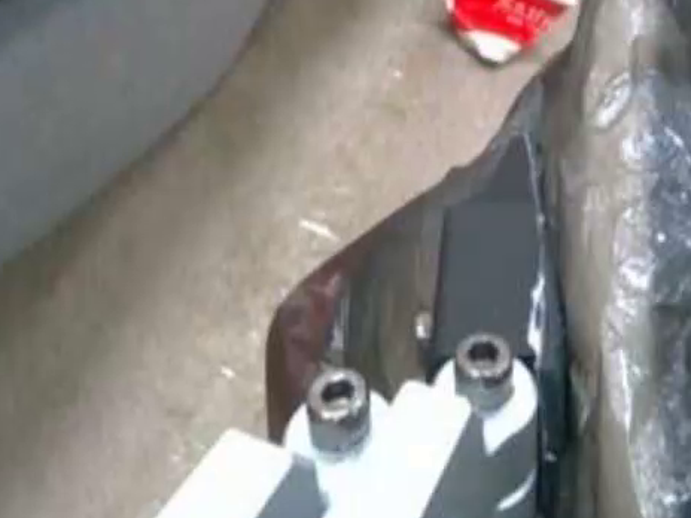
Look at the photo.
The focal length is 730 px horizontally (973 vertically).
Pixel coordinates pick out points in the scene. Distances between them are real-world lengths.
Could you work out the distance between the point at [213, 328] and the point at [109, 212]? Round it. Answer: 11 centimeters
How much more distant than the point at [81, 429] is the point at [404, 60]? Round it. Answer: 28 centimeters
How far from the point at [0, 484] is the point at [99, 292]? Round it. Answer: 12 centimeters
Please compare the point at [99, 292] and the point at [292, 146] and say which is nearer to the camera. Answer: The point at [99, 292]
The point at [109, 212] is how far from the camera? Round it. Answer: 61 centimeters
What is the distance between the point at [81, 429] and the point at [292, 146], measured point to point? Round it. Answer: 27 centimeters
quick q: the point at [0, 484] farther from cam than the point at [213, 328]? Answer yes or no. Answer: No
